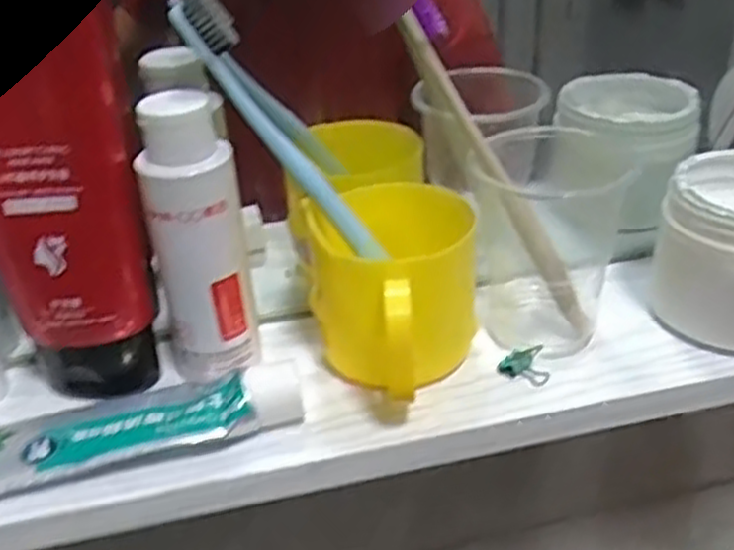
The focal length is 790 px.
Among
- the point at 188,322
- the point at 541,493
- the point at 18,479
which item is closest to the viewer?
the point at 18,479

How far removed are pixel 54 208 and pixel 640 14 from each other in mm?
913

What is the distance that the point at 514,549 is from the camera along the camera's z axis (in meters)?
0.587

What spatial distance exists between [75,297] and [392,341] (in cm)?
13.1

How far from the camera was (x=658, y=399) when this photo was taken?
0.338 metres

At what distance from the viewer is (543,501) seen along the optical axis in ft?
1.885

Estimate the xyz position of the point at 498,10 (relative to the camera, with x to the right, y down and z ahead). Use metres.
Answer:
(0.333, -0.671, 1.995)

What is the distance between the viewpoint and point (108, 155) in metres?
0.304

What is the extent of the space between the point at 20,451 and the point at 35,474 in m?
0.016

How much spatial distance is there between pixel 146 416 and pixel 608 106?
12.52 inches

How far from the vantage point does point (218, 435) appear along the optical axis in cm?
31.2

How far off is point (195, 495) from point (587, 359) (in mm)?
182

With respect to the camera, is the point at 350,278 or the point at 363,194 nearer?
the point at 350,278

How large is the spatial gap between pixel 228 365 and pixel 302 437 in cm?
5.0

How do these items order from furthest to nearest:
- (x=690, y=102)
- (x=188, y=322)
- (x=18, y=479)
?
(x=690, y=102) > (x=188, y=322) > (x=18, y=479)

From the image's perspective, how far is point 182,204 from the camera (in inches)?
12.19

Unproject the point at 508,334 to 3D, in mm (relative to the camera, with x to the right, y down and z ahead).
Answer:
(67, 28, 374)

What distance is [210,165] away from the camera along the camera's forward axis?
31.0cm

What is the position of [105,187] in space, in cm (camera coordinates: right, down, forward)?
(-10.2, -3.4, 30.8)

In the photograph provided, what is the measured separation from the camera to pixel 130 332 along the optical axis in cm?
34.4

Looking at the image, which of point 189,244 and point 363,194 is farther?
point 363,194

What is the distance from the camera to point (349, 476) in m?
0.320
